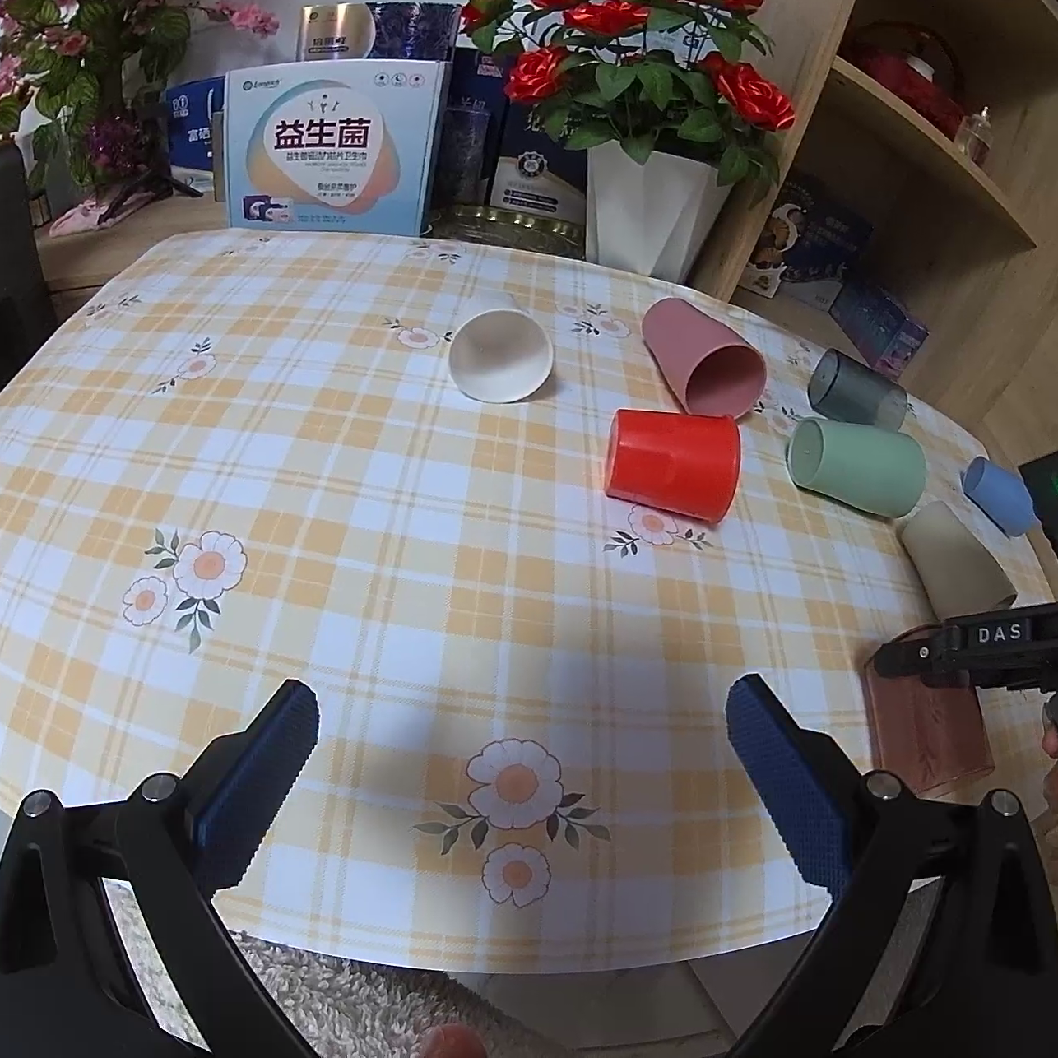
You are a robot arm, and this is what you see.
<question>If the white cup located at [500, 355] and the green cup located at [856, 466] traded places, would the white cup located at [500, 355] end up to the left or right of the green cup located at [856, 466]?</question>
<answer>right</answer>
<question>If someone named the wrong side of the white cup located at [500, 355] for the red cup located at [673, 466] from the camera's view, which side would the error say: left or right?</question>
<answer>left</answer>
<question>Which half of the photo should I crop off to keep the beige cup located at [955, 557], left or right?</question>
<answer>left</answer>
<question>Pushing the printed box located at [334, 146] rightward: does that bring it nearer the image centre?</question>
<answer>yes</answer>
<question>Sharing only one half of the picture, right or left, which half would mostly leave out the printed box located at [334, 146]?</question>
<answer>right</answer>
